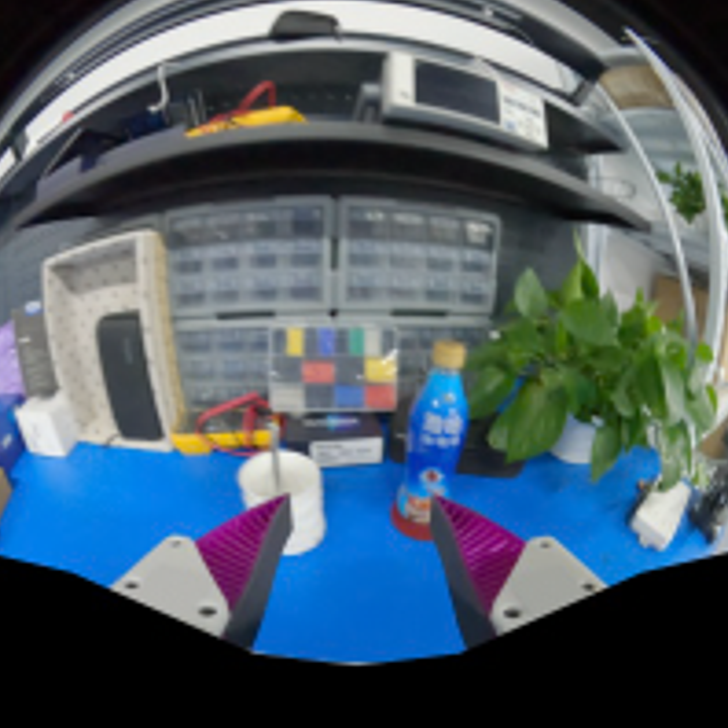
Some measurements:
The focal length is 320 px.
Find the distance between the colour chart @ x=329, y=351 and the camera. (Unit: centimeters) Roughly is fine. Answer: 48 centimeters
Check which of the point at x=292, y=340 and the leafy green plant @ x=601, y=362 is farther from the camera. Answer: the point at x=292, y=340
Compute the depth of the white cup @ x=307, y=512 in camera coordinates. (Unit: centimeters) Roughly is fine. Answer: 29 centimeters
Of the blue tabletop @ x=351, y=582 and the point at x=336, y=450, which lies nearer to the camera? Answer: the blue tabletop @ x=351, y=582
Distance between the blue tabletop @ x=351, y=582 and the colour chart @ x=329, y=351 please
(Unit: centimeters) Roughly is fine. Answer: 32 centimeters
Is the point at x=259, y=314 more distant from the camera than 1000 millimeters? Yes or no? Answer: no
